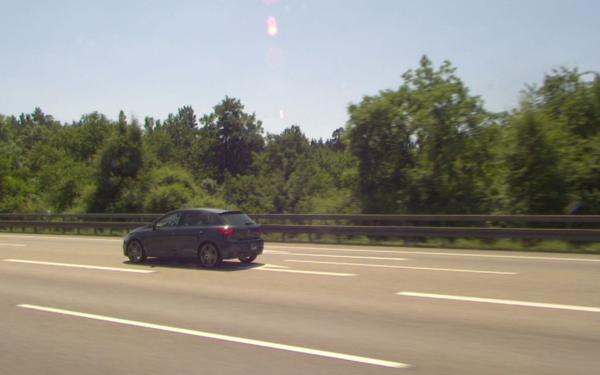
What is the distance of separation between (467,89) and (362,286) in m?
19.5

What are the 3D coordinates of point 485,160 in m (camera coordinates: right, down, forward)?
(9.00, -1.28, 25.71)

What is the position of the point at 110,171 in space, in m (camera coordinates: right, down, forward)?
(-12.98, -1.01, 35.55)

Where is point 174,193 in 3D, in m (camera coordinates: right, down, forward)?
(-7.80, 0.36, 32.29)

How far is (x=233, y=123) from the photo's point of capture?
75680 mm

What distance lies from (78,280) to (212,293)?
333cm

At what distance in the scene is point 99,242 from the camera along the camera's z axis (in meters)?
21.7

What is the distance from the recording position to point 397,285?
390 inches

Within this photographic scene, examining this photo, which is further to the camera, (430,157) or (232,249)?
(430,157)

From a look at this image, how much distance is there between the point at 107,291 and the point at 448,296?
19.4 feet

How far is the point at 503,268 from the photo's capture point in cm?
1244

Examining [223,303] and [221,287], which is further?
[221,287]

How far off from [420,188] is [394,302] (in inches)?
630

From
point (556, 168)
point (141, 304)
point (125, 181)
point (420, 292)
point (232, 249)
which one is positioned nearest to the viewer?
point (141, 304)

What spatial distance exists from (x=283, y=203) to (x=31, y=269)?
17433 mm

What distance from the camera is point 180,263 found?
13.6 meters

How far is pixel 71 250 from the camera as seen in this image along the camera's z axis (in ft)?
57.3

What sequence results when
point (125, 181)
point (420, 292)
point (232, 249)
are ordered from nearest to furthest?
point (420, 292), point (232, 249), point (125, 181)

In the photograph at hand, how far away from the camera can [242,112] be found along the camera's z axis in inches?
3054

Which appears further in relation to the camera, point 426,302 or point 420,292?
point 420,292

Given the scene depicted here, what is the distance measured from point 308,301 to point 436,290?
259 centimetres

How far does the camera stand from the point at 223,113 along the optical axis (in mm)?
76963

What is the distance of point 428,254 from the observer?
53.2 feet
